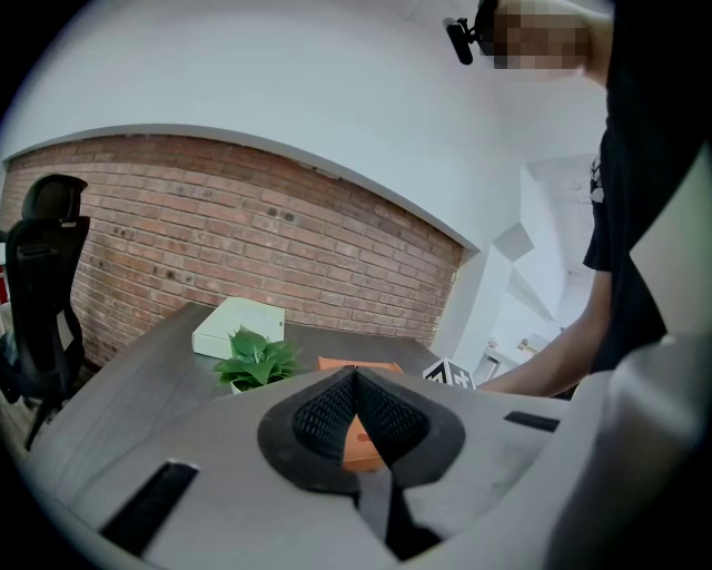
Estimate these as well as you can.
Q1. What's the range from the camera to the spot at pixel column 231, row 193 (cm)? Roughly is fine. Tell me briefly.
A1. That's 54 cm.

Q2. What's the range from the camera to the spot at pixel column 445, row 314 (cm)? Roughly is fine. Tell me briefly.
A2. Approximately 109 cm.

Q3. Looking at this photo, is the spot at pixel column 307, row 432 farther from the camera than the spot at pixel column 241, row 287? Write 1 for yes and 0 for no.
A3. 0

